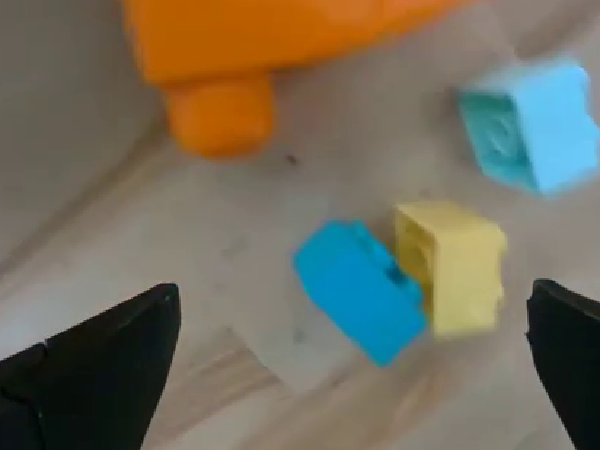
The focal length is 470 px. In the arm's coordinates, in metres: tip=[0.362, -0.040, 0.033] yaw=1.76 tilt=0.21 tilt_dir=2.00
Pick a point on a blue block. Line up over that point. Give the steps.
Blue block: pixel (358, 290)
Where the gripper would land: (334, 271)
Gap right in the picture ≈ 0.006 m
Gap up in the picture ≈ -0.005 m
Picture right, in the arm's axes = (cos(yaw), sin(yaw)) = (cos(1.76), sin(1.76)) = (-0.188, 0.982)
Picture up, in the arm's axes = (-sin(yaw), cos(yaw)) = (-0.982, -0.188)
Move = gap right × picture right + gap up × picture up = 0.006 × (-0.188, 0.982) + (-0.005) × (-0.982, -0.188) = (0.004, 0.007) m
New position = tip + move = (0.362, -0.040) + (0.004, 0.007) = (0.366, -0.033) m
Distance to move = √(0.004² + 0.007²) = 0.008 m
Lined up already (within 0.02 m)? 0.008 < 0.02, so yes
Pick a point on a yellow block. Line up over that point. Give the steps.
Yellow block: pixel (450, 267)
Where the gripper would land: (334, 271)
Gap right in the picture ≈ 0.032 m
Gap up in the picture ≈ -0.001 m
Picture right, in the arm's axes = (cos(yaw), sin(yaw)) = (cos(1.76), sin(1.76)) = (-0.188, 0.982)
Picture up, in the arm's axes = (-sin(yaw), cos(yaw)) = (-0.982, -0.188)
Move = gap right × picture right + gap up × picture up = 0.032 × (-0.188, 0.982) + (-0.001) × (-0.982, -0.188) = (-0.005, 0.032) m
New position = tip + move = (0.362, -0.040) + (-0.005, 0.032) = (0.357, -0.008) m
Distance to move = √((-0.005)² + 0.032²) = 0.032 m
Lined up already (within 0.02 m)? 0.032 ≥ 0.02, so no
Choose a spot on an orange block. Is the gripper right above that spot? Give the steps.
Orange block: pixel (274, 10)
Where the gripper would land: (334, 271)
Gap right in the picture ≈ -0.014 m
Gap up in the picture ≈ 0.064 m
Picture right, in the arm's axes = (cos(yaw), sin(yaw)) = (cos(1.76), sin(1.76)) = (-0.188, 0.982)
Picture up, in the arm's axes = (-sin(yaw), cos(yaw)) = (-0.982, -0.188)
Move = gap right × picture right + gap up × picture up = -0.014 × (-0.188, 0.982) + 0.064 × (-0.982, -0.188) = (-0.060, -0.026) m
New position = tip + move = (0.362, -0.040) + (-0.060, -0.026) = (0.302, -0.066) m
Distance to move = √((-0.060)² + (-0.026)²) = 0.065 m
Lined up (within 0.02 m)? 0.065 ≥ 0.02, so no
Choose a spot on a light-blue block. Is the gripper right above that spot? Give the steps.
Light-blue block: pixel (530, 124)
Where the gripper would land: (334, 271)
Gap right in the picture ≈ 0.051 m
Gap up in the picture ≈ 0.037 m
Picture right, in the arm's axes = (cos(yaw), sin(yaw)) = (cos(1.76), sin(1.76)) = (-0.188, 0.982)
Picture up, in the arm's axes = (-sin(yaw), cos(yaw)) = (-0.982, -0.188)
Move = gap right × picture right + gap up × picture up = 0.051 × (-0.188, 0.982) + 0.037 × (-0.982, -0.188) = (-0.046, 0.043) m
New position = tip + move = (0.362, -0.040) + (-0.046, 0.043) = (0.316, 0.003) m
Distance to move = √((-0.046)² + 0.043²) = 0.063 m
Lined up (within 0.02 m)? 0.063 ≥ 0.02, so no
